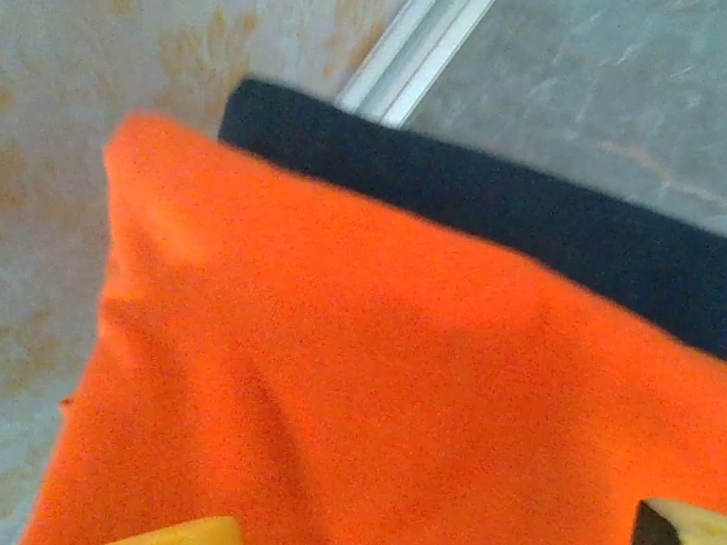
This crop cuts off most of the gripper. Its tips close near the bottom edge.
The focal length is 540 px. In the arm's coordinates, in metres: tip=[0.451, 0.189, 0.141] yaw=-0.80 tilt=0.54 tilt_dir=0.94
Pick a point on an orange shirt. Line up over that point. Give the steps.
Orange shirt: at (410, 412)
Spot straight below the gripper: (454, 481)
Gap right in the picture ≈ -0.012 m
Gap up in the picture ≈ 0.017 m
Picture right, in the arm's axes = (cos(yaw), sin(yaw)) = (cos(-0.80), sin(-0.80)) = (0.697, -0.717)
Picture up, in the arm's axes = (-sin(yaw), cos(yaw)) = (0.717, 0.697)
Move = gap right * picture right + gap up * picture up = -0.012 * (0.697, -0.717) + 0.017 * (0.717, 0.697) = (0.004, 0.020) m
New position = tip + move = (0.451, 0.189) + (0.004, 0.020) = (0.455, 0.209) m
Length of the move = sqrt(0.004^2 + 0.020^2) = 0.02040 m
Lined up before moving (within 0.02 m)? 0.02040 >= 0.02, so no
